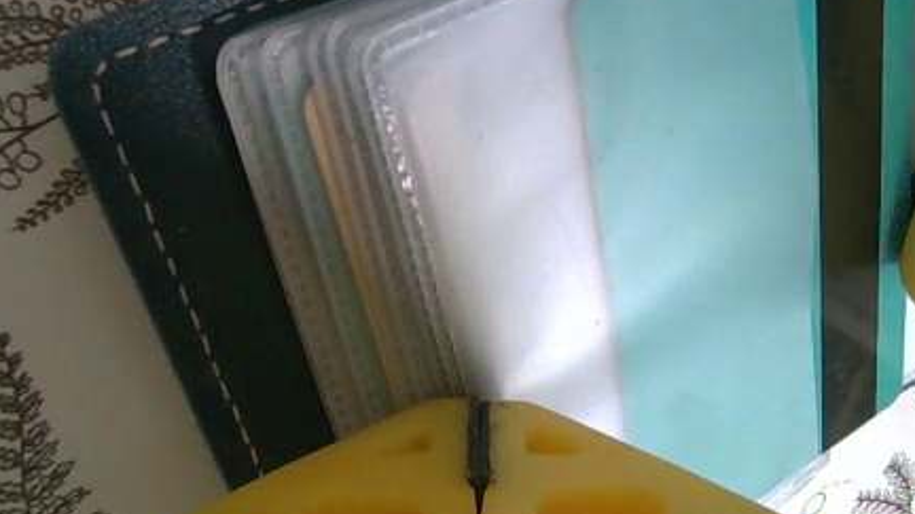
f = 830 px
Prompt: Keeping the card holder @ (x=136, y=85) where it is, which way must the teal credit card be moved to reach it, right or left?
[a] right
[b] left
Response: [b] left

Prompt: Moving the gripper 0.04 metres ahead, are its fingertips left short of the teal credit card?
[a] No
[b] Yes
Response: [a] No

